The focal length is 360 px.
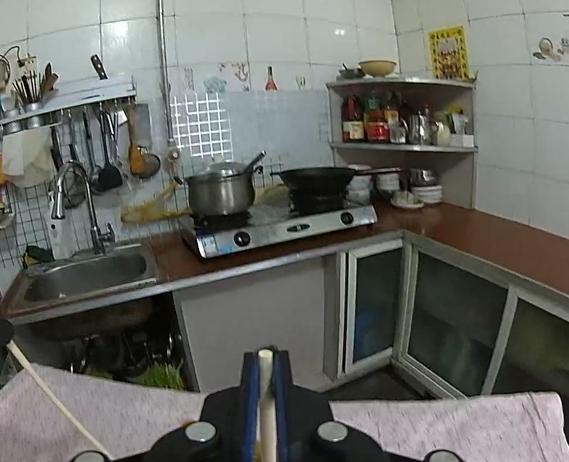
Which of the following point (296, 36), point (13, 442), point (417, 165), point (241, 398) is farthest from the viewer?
point (417, 165)

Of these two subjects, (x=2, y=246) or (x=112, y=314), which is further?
(x=2, y=246)

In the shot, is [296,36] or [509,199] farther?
[296,36]

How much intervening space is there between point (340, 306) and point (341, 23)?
148.9cm

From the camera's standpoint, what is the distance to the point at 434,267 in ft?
4.429

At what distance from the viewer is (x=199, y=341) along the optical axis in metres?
1.172

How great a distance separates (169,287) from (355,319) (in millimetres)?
789

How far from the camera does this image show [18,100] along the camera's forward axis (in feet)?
3.590

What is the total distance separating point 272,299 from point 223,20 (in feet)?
4.199

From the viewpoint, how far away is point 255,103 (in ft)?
5.398

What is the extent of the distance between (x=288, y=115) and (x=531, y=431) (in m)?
1.638

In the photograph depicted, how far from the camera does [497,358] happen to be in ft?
3.435

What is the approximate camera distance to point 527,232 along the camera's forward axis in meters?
1.330

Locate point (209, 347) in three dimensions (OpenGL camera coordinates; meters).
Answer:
(-0.263, -0.405, -1.203)

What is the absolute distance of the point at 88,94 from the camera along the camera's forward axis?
1.232 metres

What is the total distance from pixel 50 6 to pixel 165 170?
0.973 metres

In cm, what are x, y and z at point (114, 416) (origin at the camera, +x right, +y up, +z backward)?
(-28.7, -31.0, -50.6)

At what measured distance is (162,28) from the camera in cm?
134.2

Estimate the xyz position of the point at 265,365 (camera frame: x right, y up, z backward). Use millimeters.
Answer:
(-6, -44, -113)

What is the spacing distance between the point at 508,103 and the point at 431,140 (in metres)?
0.444

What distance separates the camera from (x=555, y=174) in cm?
124.6

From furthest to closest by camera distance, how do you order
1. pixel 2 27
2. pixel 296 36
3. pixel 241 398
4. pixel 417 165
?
pixel 417 165, pixel 296 36, pixel 2 27, pixel 241 398

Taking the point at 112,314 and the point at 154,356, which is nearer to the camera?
the point at 112,314
